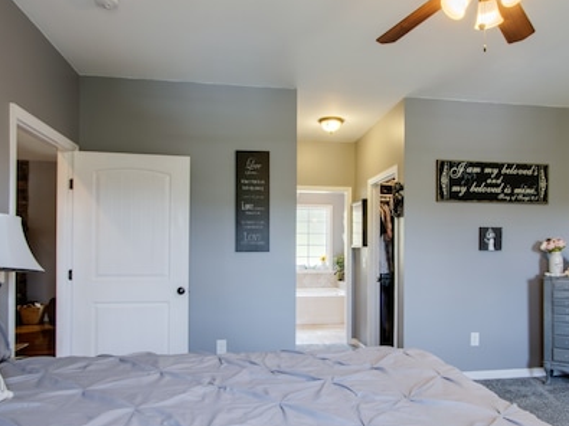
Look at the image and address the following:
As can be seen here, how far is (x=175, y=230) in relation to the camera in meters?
3.31

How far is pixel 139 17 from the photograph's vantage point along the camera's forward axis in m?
2.68

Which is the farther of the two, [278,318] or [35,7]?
[278,318]

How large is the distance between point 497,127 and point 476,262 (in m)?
1.29

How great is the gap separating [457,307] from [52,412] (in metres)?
3.34

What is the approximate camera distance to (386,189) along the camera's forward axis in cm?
486

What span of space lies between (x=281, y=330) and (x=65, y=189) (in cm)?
200

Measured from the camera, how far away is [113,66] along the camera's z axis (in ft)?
11.1

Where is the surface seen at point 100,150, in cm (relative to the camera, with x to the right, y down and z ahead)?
(-147, -49, 351)

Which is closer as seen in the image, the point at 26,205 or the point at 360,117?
the point at 360,117

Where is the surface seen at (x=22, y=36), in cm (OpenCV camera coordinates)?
(-151, -101, 264)

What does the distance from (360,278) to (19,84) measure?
3.98 metres

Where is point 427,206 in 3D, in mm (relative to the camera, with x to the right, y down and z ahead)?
(1308, -51, 3684)

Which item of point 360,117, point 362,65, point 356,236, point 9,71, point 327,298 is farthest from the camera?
point 327,298

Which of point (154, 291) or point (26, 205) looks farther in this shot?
point (26, 205)

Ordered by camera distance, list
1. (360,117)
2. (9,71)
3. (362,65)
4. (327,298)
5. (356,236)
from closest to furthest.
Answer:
(9,71)
(362,65)
(360,117)
(356,236)
(327,298)

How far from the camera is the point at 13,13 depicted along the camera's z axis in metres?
2.55

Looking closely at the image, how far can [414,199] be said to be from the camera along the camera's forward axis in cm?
368

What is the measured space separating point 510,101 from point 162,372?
3772 mm

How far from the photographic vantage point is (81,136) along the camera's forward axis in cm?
352

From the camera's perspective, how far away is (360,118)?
445cm

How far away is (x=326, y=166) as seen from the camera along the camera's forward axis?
17.6 feet

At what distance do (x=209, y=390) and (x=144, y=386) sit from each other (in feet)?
0.77
